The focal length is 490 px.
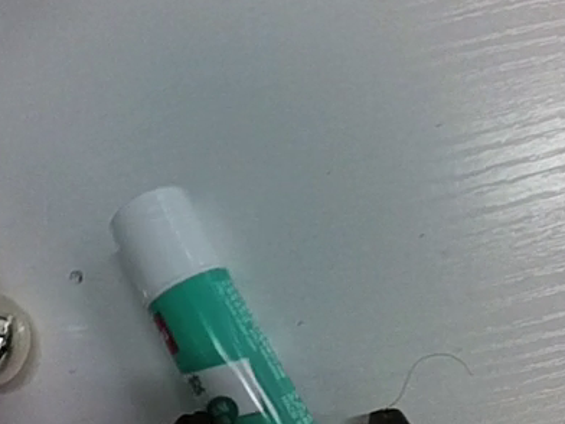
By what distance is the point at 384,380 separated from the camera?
0.101 m

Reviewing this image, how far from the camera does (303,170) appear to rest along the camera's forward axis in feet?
0.373

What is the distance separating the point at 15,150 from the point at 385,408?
0.129m

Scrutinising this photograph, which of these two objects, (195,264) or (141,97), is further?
(141,97)

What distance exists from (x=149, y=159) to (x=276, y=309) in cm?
5.1

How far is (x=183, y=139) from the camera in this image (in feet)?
0.404

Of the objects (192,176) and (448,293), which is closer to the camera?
(448,293)

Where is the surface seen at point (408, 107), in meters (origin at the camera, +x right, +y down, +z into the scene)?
(0.029, -0.024, 0.110)

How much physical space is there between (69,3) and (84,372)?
0.117 meters

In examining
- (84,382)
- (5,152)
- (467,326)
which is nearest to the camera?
(467,326)

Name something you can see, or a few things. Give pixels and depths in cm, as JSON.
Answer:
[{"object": "green-and-white glue stick", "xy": [227, 367], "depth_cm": 9.6}]

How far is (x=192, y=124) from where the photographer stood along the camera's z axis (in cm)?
12.3

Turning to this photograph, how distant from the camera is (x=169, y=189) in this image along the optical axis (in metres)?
0.113

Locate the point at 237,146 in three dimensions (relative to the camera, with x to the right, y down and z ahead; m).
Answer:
(-0.011, -0.016, 0.119)

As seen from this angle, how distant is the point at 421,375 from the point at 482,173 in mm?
46

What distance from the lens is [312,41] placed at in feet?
0.391

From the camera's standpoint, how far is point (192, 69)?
4.98 inches

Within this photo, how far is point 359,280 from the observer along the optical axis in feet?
0.348
